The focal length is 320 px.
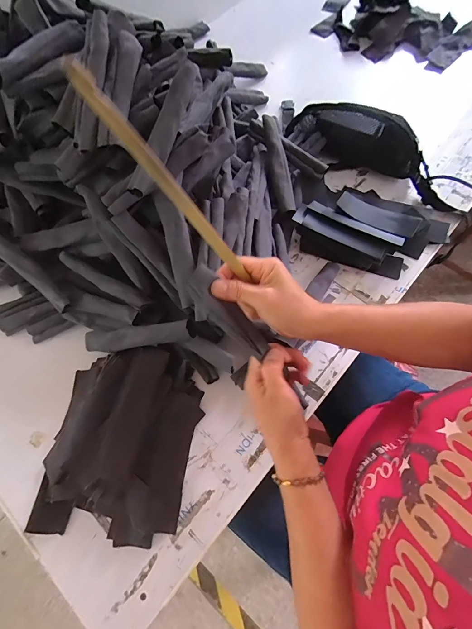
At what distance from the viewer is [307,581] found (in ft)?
1.025

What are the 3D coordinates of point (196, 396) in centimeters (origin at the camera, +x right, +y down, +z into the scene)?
(-6.3, 13.0, 50.5)

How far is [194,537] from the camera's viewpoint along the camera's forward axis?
441mm

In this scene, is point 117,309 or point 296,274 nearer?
point 117,309

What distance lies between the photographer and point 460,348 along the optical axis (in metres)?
0.385

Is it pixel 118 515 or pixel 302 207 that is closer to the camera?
pixel 118 515

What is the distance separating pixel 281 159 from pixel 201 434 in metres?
0.511

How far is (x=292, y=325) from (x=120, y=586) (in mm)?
419

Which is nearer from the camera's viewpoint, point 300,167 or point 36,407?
point 36,407

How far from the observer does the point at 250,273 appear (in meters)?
0.358

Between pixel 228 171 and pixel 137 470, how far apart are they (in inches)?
19.56

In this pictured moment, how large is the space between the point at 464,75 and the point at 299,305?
0.922 metres

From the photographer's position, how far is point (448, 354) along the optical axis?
0.390 metres

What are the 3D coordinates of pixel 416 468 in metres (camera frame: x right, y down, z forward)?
(0.151, 0.129, 0.267)

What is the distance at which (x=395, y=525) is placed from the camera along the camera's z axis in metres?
0.249

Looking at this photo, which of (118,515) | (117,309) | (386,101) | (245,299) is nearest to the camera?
(245,299)

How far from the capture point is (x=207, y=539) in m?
0.440

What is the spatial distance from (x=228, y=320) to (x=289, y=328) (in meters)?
0.068

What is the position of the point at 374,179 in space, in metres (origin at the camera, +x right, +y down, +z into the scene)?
(0.294, -0.287, 0.675)

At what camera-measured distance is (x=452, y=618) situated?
18.6 centimetres

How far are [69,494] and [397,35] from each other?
1.220 meters

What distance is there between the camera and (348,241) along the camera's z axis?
1.871 ft

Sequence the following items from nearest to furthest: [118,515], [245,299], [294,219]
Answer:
1. [245,299]
2. [118,515]
3. [294,219]
